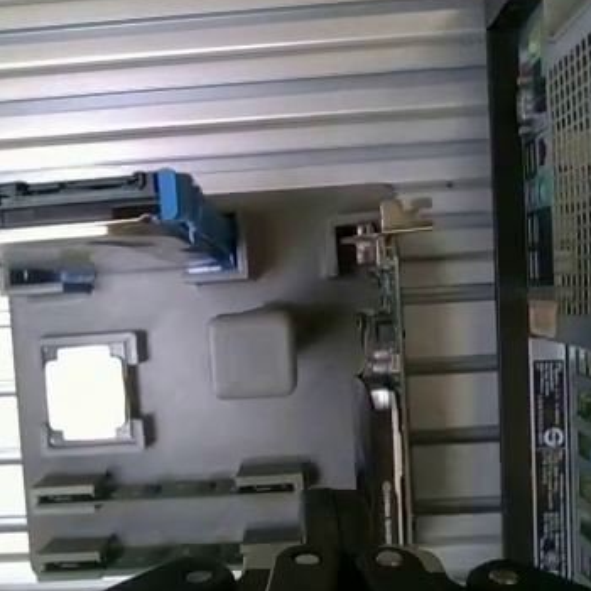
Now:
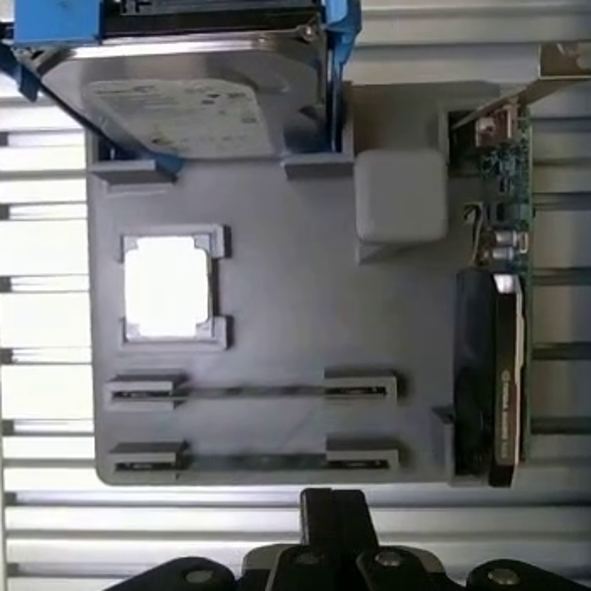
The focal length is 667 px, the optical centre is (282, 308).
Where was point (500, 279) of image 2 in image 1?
[376, 395]
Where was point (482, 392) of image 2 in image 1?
[370, 497]
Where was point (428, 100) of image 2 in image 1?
[325, 205]
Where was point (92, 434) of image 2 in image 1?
[27, 530]
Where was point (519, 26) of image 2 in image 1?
[410, 129]
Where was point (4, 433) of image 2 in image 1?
out of view
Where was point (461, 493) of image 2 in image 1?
hidden
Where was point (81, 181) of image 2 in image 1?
[5, 292]
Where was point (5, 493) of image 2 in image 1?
out of view
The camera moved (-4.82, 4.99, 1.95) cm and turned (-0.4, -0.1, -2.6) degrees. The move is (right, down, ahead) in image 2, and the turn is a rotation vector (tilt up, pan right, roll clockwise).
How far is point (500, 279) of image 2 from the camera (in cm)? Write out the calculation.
In image 1: (376, 395)
Lens distortion: small
Without the rotation = (376, 395) rotated by (0.4, 0.1, 2.6) degrees = (373, 394)
Shift in x = 373 − 500 = -127 px
Pixels from centre = 373 − 282 = 91 px
Depth = (focal length × move right − pixels from centre × move ahead) / shift = (667 × (-4.82) − 91 × 1.95) / (-127) = (-3214.94 − 177.45) / (-127) = -3392.39 / (-127) = 26.7 cm
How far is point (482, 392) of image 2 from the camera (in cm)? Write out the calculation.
In image 1: (370, 497)
Lens distortion: small
Without the rotation = (370, 497) rotated by (0.4, 0.1, 2.6) degrees = (362, 496)
Shift in x = 362 − 482 = -120 px
Pixels from centre = 362 − 282 = 80 px
Depth = (focal length × move right − pixels from centre × move ahead) / shift = (667 × (-4.82) − 80 × 1.95) / (-120) = (-3214.94 − 156) / (-120) = -3370.94 / (-120) = 28.1 cm
